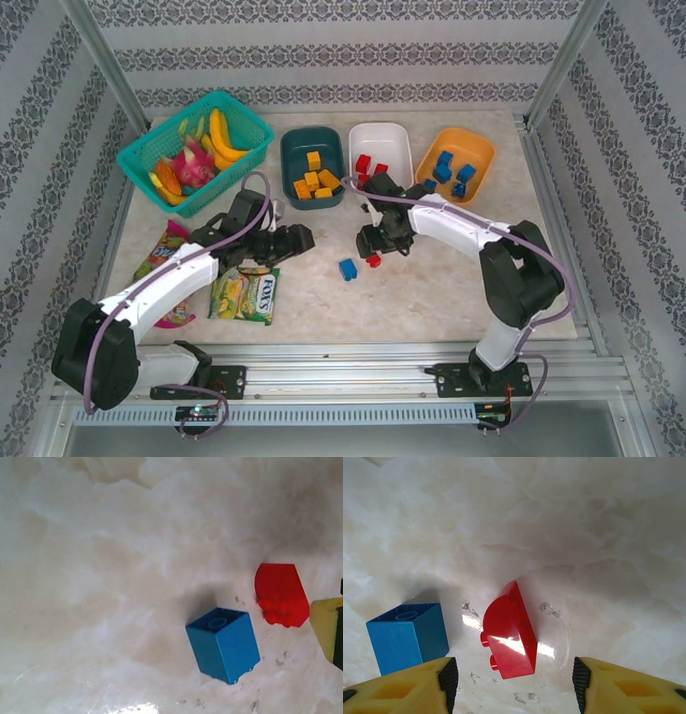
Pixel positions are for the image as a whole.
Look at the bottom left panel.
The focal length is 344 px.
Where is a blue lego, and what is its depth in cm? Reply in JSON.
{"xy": [224, 644], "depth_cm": 21.7}
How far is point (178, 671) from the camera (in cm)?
23.5
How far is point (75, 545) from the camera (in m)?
0.181
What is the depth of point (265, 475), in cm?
26.4
